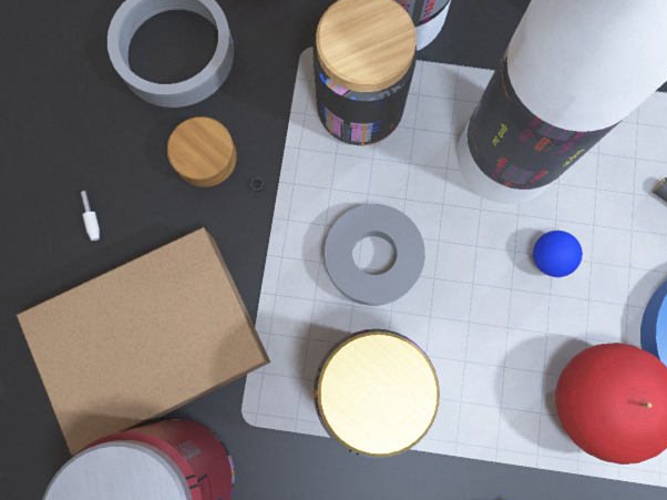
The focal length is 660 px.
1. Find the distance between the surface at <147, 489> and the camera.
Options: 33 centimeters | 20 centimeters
33 centimeters
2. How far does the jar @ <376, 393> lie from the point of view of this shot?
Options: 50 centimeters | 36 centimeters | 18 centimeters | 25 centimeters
36 centimeters
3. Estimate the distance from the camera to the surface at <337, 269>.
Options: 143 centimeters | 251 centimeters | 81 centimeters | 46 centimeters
46 centimeters
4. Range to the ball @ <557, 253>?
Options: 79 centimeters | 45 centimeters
45 centimeters
